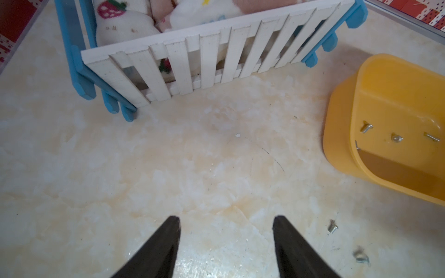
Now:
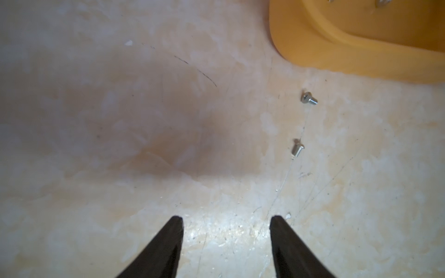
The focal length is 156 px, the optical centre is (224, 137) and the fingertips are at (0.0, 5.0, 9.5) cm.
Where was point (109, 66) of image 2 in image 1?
[224, 147]
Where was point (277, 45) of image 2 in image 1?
[327, 155]
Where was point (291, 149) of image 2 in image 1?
[328, 226]
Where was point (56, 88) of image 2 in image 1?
[192, 154]
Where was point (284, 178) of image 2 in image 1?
[321, 248]
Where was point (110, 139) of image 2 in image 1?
[215, 192]
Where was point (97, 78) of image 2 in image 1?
[215, 153]
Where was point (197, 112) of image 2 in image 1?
[269, 186]
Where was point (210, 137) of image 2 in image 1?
[275, 205]
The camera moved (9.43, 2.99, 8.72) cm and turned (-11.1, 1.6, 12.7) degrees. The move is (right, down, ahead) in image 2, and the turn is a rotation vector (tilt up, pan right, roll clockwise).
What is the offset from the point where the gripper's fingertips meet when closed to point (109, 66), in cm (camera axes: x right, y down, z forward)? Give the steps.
Match in image 1: (224, 147)
Lens distortion: small
Corrected for the turn = (224, 147) rotated by (11.1, -1.6, -12.7) degrees = (219, 117)
Shift in x = 219 - 109 = 110 px
Pixels from centre = 219 - 224 = -5 px
Depth = (focal length × move right - pixels from centre × move ahead) / shift = (156 × 9.43 - (-5) × 8.72) / 110 = (1471.08 - (-43.6)) / 110 = 1514.68 / 110 = 13.8 cm
Right of the camera ≈ -10.2 cm
Down from the camera ≈ -5.9 cm
From the fingertips = (right, down, depth) - fingertips = (-10.2, -5.9, 13.8) - (0.0, 5.0, 9.5) = (-10.2, -10.9, 4.3) cm
If I closed now, would that point be between the fingertips? no
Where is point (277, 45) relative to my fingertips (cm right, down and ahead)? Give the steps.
Match in image 1: (327, 155)
Lens distortion: small, but non-square pixels can throw off triangulation
Estimated depth ≈ 15.2 cm
Right of the camera ≈ 5.1 cm
Down from the camera ≈ -8.3 cm
From the fingertips = (right, down, depth) - fingertips = (5.1, -8.3, 15.2) - (0.0, 5.0, 9.5) = (5.1, -13.3, 5.7) cm
If I closed now, would that point be between the fingertips? no
